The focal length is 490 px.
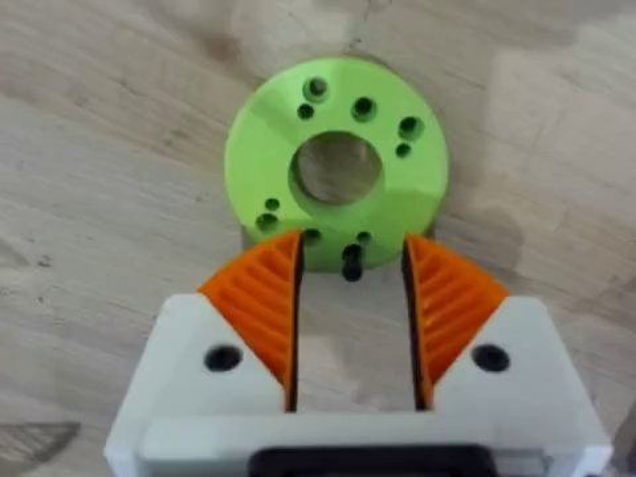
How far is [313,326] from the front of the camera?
0.243 meters

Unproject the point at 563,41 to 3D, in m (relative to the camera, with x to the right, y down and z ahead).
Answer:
(0.095, -0.076, 0.181)

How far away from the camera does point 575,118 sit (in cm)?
19.3

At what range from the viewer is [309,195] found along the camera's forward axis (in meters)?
0.210

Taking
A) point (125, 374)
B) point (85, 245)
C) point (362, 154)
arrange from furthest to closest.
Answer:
point (125, 374) → point (85, 245) → point (362, 154)

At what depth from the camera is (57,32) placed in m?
0.190

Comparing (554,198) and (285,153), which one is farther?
(554,198)

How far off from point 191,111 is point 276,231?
6.0cm

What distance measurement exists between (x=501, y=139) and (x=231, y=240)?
0.415 ft

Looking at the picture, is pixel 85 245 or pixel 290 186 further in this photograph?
pixel 85 245

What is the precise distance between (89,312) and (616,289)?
0.257 metres

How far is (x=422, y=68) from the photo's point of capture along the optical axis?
0.188 m

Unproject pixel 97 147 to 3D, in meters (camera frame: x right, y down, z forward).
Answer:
(-0.093, -0.038, 0.209)

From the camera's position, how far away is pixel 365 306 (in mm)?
237

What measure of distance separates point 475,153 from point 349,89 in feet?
0.211

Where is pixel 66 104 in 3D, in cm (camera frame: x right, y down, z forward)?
(-10.2, -5.5, 20.2)

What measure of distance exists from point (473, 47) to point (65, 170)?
0.177m

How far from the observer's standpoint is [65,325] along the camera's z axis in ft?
0.819

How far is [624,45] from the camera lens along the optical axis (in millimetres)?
180

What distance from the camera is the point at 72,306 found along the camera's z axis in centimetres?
24.5

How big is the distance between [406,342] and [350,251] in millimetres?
71

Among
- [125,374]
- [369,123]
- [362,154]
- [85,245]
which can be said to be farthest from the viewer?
[125,374]
